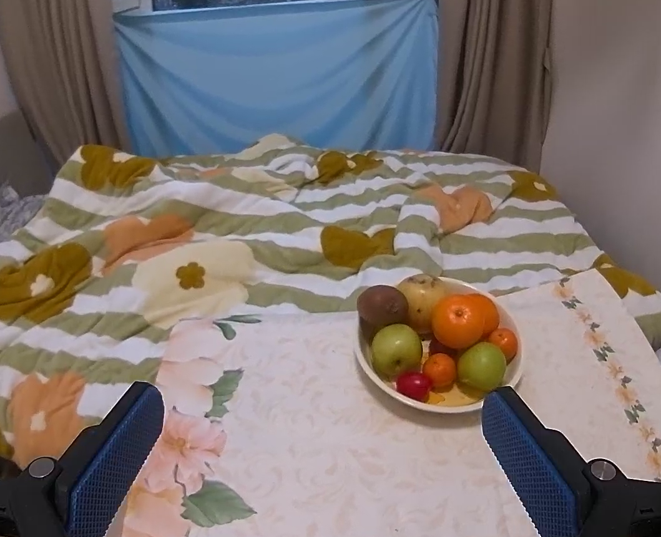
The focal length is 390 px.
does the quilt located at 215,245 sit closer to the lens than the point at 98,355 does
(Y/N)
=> N
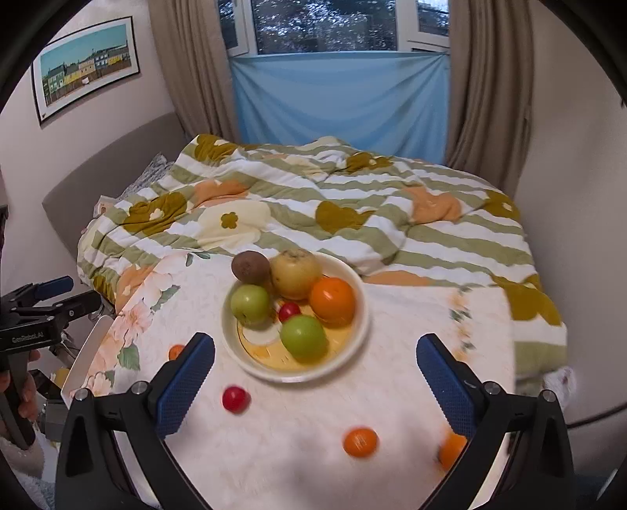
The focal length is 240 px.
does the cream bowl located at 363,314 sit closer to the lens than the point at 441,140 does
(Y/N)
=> Y
